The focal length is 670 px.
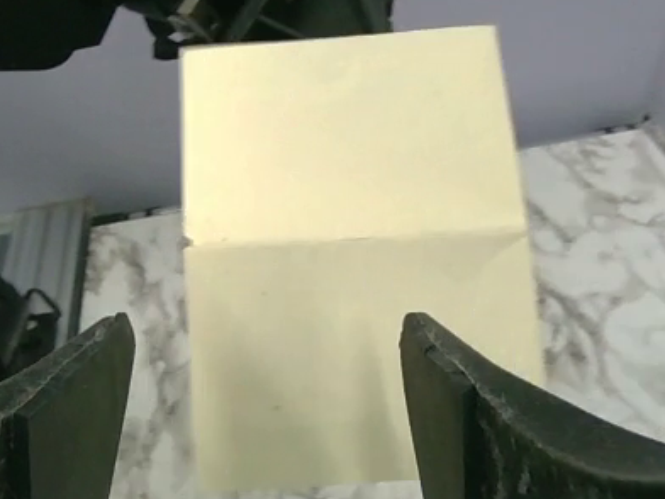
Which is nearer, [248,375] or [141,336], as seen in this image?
[248,375]

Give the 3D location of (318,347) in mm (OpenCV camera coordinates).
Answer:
(-4, 29, 198)

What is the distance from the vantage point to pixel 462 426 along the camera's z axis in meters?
0.10

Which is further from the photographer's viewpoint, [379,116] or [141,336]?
[141,336]

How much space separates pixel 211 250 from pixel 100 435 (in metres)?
0.08

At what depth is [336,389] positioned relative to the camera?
0.20 metres

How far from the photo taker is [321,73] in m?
0.22

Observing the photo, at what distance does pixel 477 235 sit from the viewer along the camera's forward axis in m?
0.20

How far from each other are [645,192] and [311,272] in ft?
2.28

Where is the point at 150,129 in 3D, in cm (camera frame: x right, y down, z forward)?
(-22.2, -14.6, 79.6)

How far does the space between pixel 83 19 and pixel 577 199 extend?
0.62 m

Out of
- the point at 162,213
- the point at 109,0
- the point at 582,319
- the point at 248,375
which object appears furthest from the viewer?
the point at 162,213

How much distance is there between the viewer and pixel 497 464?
8.3cm

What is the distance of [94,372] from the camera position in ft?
0.39

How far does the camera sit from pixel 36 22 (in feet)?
1.05

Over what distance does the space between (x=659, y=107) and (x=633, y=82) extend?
0.05m

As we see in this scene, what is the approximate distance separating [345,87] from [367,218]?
0.05 meters

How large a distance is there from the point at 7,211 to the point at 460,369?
0.87m

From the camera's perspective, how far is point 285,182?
0.21 metres

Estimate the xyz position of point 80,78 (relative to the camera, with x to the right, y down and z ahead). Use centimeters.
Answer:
(-28.5, -19.3, 73.3)

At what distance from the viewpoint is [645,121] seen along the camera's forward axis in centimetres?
90.0

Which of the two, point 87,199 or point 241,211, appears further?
point 87,199

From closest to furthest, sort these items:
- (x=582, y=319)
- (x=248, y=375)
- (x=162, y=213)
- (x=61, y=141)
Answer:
(x=248, y=375)
(x=582, y=319)
(x=61, y=141)
(x=162, y=213)
